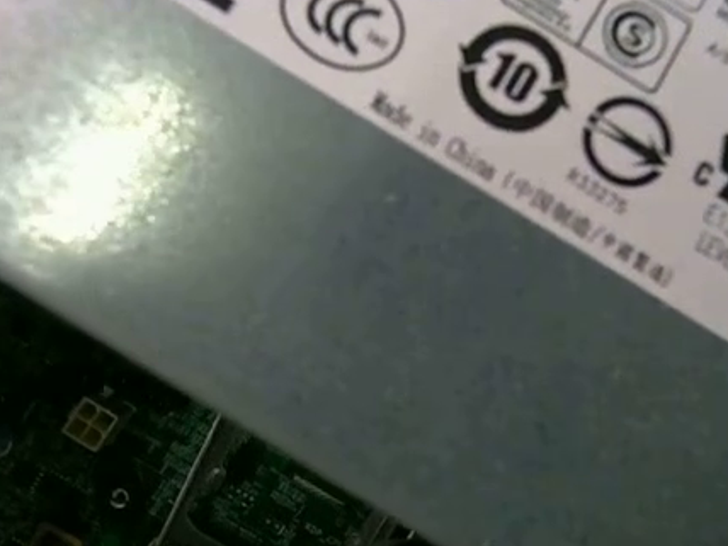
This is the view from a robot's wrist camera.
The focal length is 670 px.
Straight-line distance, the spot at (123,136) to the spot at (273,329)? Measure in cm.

1.4cm

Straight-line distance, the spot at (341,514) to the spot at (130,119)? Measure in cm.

15.6cm

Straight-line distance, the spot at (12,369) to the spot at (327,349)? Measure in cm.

16.3cm

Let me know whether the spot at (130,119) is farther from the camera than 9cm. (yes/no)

no

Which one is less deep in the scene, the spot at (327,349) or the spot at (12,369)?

the spot at (327,349)

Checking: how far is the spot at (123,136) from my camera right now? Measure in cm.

4.0cm

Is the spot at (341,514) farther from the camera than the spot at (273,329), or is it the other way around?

the spot at (341,514)

